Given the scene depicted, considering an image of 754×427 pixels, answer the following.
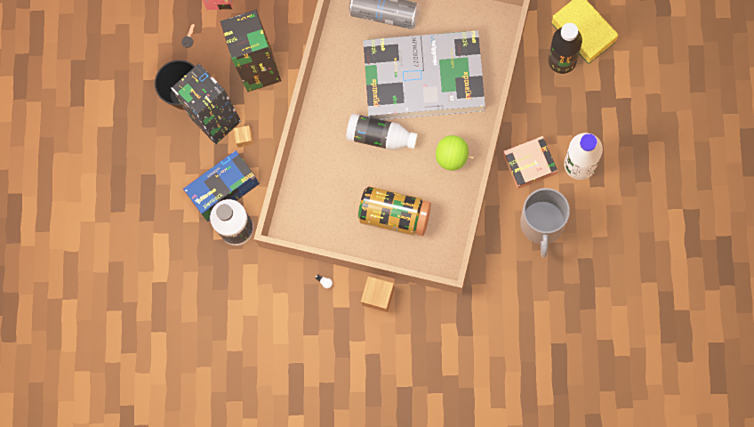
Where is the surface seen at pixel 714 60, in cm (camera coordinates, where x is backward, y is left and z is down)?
(-265.3, -65.9, -30.0)

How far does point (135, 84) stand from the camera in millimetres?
2705

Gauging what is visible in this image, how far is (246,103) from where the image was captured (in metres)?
2.684

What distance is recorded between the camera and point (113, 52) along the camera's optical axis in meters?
2.722

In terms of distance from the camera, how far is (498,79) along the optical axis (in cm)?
266.4

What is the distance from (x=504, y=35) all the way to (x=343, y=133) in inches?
14.73

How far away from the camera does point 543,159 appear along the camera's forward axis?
8.525ft

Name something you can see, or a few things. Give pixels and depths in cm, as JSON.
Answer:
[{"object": "bottle", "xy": [583, 156], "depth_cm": 248.7}, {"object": "sponge", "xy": [588, 27], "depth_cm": 263.9}]

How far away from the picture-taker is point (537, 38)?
2681 millimetres

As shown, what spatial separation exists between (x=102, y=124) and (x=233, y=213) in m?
0.379

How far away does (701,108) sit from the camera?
263.3cm

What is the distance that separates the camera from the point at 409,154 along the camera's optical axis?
264.1 cm

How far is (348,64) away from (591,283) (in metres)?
0.641

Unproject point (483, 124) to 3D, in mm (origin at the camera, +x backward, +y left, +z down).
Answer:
(-2646, -207, -172)

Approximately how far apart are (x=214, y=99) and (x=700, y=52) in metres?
0.952
